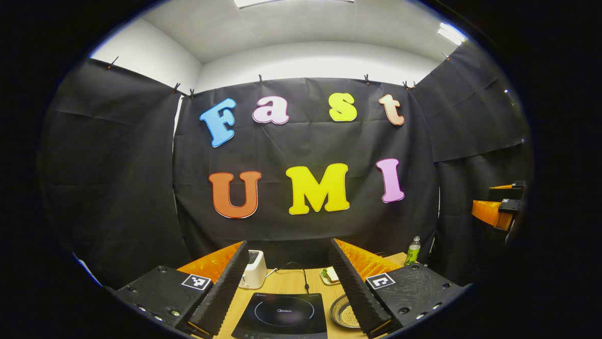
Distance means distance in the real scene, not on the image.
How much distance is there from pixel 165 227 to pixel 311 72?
5.690 ft

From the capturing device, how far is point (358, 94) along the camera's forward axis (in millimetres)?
962

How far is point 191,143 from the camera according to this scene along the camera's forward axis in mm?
871

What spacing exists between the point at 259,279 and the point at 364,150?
0.929m

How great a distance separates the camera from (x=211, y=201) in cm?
82.7

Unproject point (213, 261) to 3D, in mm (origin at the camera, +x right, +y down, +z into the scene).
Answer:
(-65, 79, 91)

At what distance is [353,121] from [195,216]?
1.188 meters

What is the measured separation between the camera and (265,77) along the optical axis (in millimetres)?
1023

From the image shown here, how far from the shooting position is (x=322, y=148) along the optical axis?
91.2 centimetres

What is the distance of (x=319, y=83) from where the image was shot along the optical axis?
0.972m

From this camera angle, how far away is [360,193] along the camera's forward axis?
876 millimetres

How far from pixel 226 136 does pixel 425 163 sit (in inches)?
48.60

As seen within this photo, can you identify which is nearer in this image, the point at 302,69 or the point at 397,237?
the point at 397,237

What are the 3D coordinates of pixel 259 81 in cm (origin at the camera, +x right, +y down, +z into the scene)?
(-28.1, -70.0, 95.8)

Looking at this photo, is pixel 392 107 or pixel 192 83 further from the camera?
pixel 192 83

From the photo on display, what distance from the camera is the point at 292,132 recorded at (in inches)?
35.90

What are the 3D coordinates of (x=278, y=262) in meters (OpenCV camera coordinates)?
(-0.123, 0.602, 0.782)

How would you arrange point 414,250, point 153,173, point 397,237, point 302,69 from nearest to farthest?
1. point 414,250
2. point 153,173
3. point 397,237
4. point 302,69

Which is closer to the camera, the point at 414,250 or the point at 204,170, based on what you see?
the point at 414,250

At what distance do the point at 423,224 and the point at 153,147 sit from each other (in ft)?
5.555

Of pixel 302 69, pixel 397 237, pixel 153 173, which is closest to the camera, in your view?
pixel 153 173

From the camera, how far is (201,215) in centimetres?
80.2

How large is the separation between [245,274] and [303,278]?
0.298 meters
